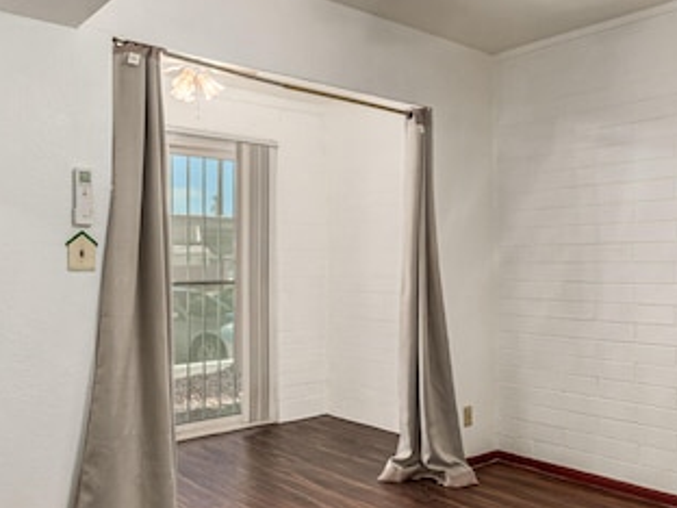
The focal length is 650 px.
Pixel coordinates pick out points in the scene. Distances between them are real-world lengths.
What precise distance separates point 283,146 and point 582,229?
8.09 ft

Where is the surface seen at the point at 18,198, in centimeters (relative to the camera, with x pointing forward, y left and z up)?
(239, 119, 21)

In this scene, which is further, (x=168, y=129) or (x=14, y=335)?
(x=168, y=129)

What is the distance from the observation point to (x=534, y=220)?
412 cm

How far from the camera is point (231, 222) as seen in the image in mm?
5117

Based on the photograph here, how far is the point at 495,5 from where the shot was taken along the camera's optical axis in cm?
354

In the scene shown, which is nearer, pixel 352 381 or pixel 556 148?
pixel 556 148

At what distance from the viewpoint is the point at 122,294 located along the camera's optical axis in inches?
102

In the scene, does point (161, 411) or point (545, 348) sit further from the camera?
point (545, 348)

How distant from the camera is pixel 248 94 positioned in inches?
197

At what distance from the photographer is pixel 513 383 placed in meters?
4.21

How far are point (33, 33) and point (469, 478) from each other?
311 centimetres

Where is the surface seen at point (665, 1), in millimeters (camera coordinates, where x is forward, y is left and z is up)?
(3508, -1745, 1352)

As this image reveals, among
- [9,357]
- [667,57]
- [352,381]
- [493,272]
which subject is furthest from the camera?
[352,381]

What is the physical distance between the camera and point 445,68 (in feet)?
13.4

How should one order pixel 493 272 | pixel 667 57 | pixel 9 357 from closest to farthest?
1. pixel 9 357
2. pixel 667 57
3. pixel 493 272

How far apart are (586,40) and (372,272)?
7.23 feet

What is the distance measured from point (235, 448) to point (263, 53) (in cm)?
268

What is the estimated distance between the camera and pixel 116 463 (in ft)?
8.27

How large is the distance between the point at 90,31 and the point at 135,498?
6.13 feet

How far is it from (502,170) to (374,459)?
2072mm

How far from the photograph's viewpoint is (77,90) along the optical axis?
2533mm

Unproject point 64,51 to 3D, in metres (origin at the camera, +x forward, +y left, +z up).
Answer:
(2.50, 1.07, 0.79)
